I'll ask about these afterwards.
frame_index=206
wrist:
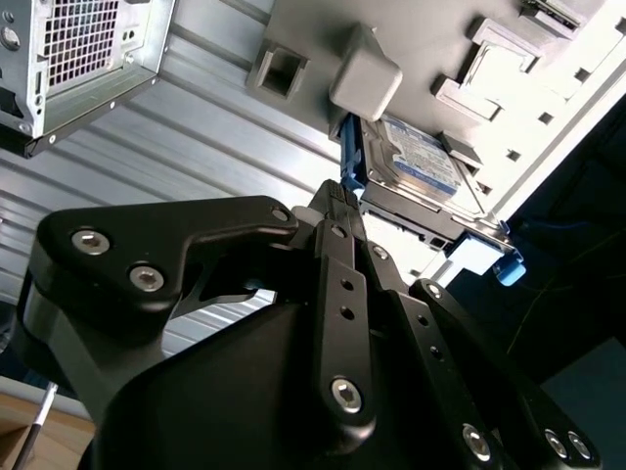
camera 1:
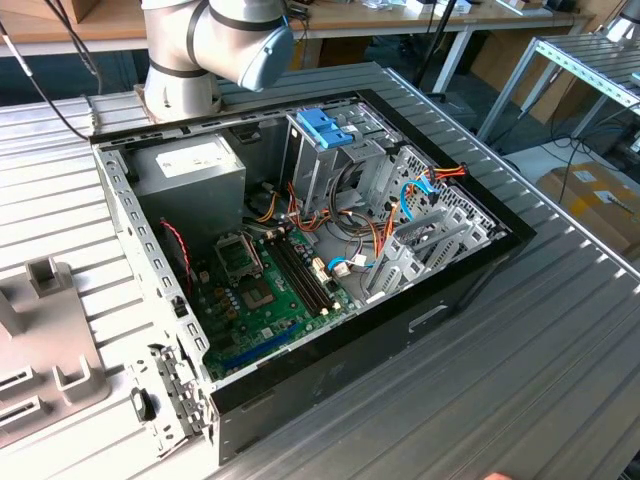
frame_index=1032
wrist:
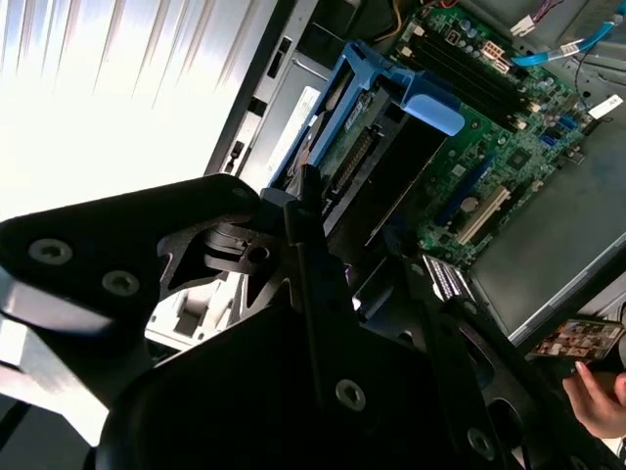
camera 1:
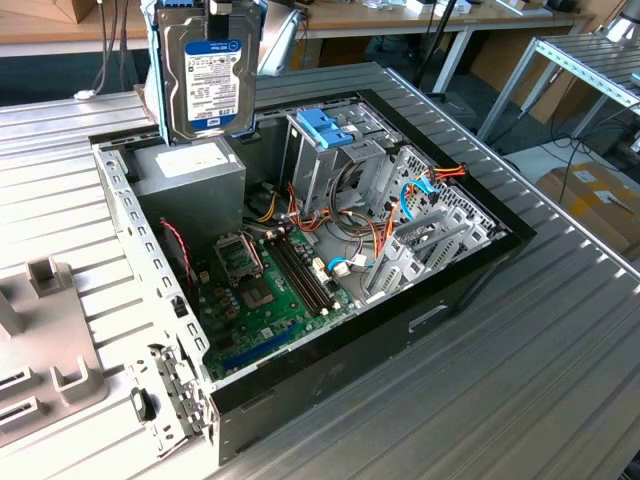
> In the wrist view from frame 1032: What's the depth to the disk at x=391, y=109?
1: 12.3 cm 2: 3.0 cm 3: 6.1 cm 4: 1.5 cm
1
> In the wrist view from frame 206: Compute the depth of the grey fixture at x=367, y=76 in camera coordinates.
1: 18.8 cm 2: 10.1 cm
1
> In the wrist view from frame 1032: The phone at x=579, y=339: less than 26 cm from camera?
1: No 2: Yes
1
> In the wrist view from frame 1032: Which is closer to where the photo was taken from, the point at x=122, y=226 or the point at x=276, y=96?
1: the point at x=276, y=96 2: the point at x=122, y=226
2
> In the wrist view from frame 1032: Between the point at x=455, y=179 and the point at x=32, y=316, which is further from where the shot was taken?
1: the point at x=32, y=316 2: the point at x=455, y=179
2
